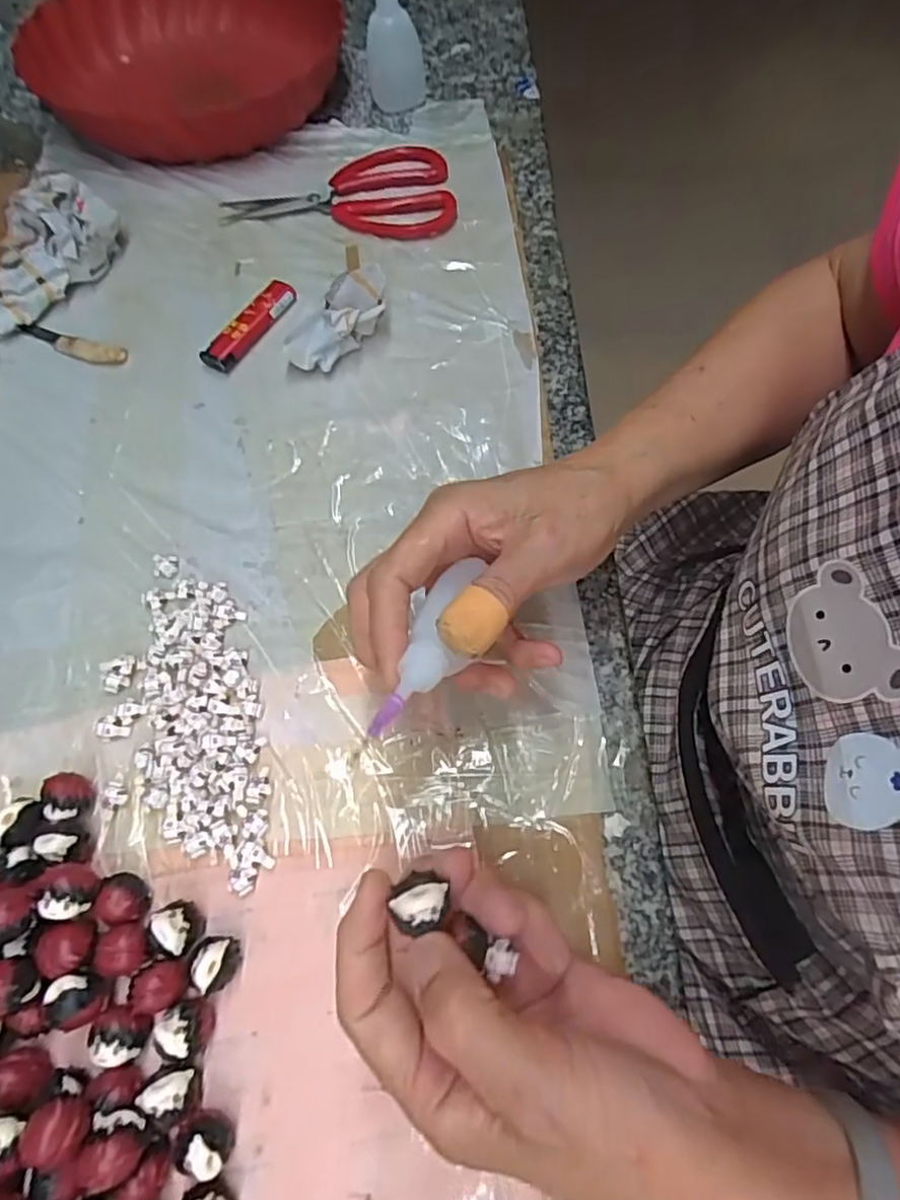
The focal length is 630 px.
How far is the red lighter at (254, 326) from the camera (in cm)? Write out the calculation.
Edges: (291, 285), (209, 368)
Physical span ≈ 7.4 cm
Span in the image = √((291 − 209)² + (368 − 285)²) = 117 px
Distance = focal length × physical span / span in the image = 630 × 7.4 / 117 = 39.8 cm
